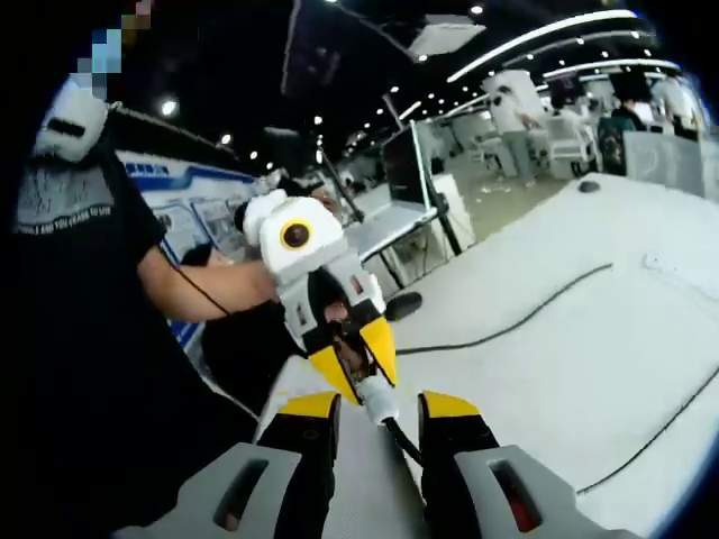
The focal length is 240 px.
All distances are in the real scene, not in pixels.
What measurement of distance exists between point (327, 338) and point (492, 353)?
0.944ft

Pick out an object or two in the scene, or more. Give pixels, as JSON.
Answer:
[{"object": "cable", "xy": [401, 437]}]

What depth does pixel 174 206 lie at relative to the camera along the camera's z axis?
4.946 ft

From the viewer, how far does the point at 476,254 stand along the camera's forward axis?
605 millimetres

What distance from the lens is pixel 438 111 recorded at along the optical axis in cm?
416.4

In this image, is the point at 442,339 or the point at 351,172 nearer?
the point at 442,339

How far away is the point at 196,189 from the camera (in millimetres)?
1900

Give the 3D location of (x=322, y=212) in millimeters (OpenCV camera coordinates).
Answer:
(-39, -55, 190)

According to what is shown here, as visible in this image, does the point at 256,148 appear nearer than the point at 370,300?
No

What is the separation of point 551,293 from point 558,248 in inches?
6.63

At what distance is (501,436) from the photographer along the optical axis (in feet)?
0.701

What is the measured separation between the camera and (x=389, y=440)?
0.302 meters

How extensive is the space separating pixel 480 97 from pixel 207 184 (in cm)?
537.3

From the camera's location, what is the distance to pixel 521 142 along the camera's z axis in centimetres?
242.7

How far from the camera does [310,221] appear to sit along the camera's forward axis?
18.7cm

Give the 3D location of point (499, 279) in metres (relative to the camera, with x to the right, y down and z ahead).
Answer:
(0.286, 0.000, 0.472)

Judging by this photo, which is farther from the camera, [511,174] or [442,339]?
[511,174]
